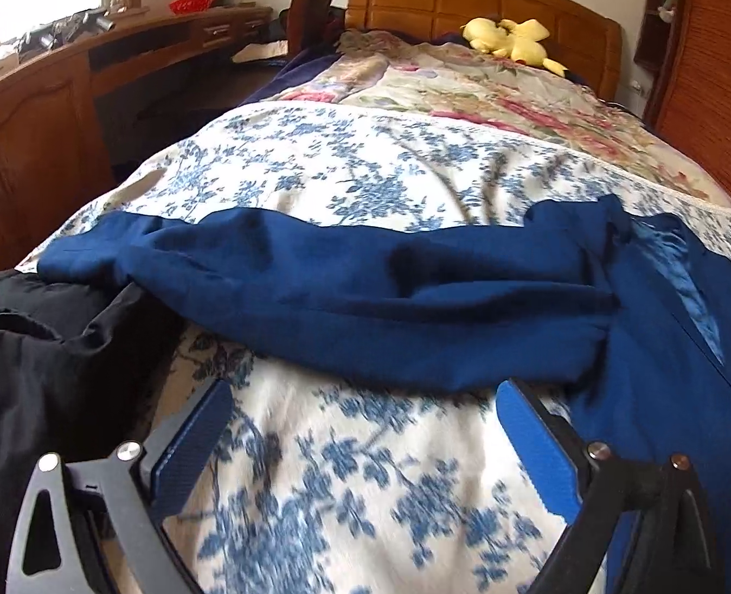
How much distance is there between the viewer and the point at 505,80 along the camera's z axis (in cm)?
98.9

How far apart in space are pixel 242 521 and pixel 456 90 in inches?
36.68

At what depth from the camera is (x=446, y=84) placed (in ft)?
2.49

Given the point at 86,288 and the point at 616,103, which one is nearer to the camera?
the point at 86,288

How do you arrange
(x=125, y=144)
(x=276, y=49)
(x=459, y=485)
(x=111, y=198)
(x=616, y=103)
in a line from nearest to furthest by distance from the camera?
(x=459, y=485)
(x=111, y=198)
(x=125, y=144)
(x=276, y=49)
(x=616, y=103)

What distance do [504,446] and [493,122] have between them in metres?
0.60

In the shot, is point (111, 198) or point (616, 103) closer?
point (111, 198)

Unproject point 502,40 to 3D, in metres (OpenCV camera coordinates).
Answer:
(0.601, -1.110, 1.037)

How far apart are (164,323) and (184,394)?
0.04m

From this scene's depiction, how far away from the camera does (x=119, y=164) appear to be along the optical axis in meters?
0.72

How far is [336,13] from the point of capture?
1.18 metres

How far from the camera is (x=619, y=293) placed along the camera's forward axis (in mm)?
234

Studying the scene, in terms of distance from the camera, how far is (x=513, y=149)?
43.8cm

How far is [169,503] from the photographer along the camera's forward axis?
6.1 cm

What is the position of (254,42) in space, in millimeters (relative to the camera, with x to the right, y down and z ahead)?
(-529, -1200, 1171)

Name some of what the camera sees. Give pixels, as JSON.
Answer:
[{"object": "black garment", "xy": [27, 358]}]

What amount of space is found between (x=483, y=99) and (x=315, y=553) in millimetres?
911

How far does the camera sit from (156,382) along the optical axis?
15.2 cm
